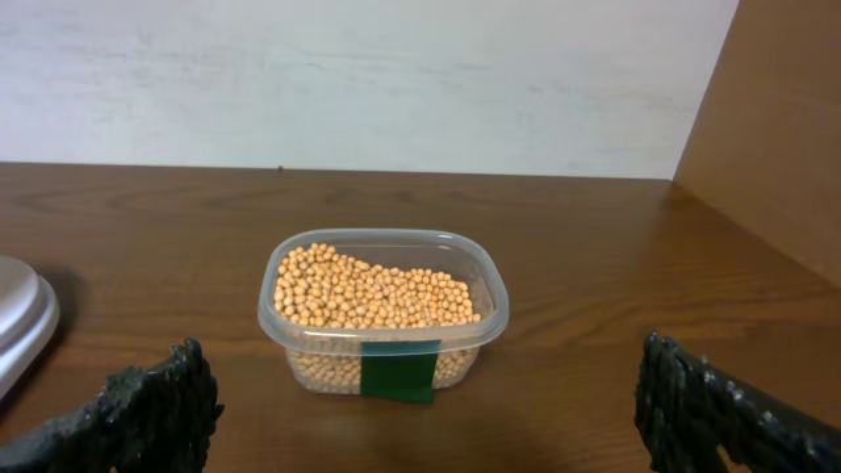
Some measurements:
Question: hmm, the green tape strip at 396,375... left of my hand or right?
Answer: left

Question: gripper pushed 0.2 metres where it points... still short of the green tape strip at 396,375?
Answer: no

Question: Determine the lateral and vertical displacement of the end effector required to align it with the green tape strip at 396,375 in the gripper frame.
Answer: left by 0.014 metres; down by 0.120 metres

